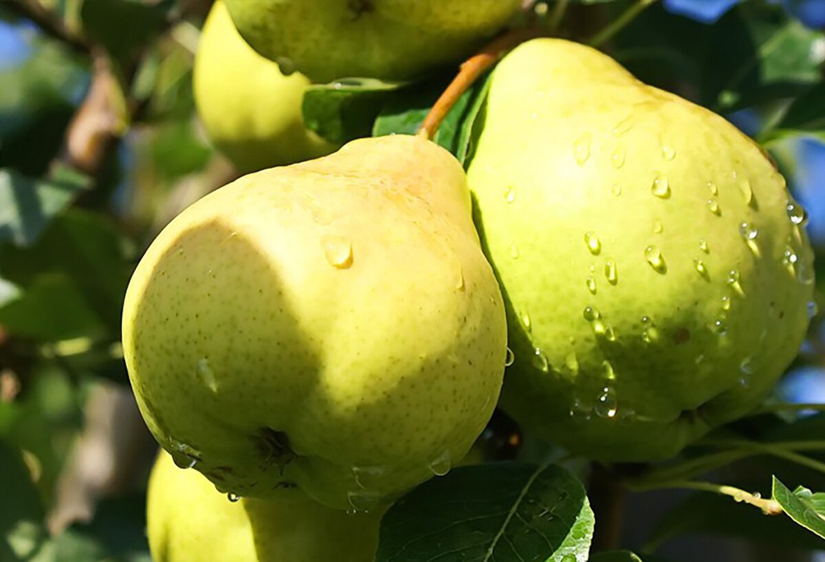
the pear stem located at x=471, y=75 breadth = 5 mm
object width the green pear located at x=632, y=256 = 62 mm
the pear stem located at x=471, y=75 maximum length = 35 mm
the green pear located at x=632, y=256 / the pear stem located at x=471, y=75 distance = 64 mm
the pear stem located at x=471, y=75 range from camera = 373 mm
